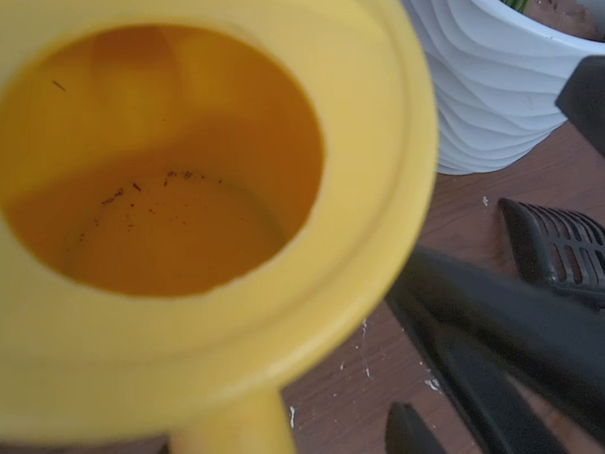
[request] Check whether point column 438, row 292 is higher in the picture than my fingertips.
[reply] yes
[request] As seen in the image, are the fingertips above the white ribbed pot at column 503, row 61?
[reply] no
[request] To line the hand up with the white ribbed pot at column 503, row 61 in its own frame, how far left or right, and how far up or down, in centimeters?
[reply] 14.2 cm to the right, 3.8 cm up
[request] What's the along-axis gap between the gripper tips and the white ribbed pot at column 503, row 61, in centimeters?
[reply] 20.7 cm
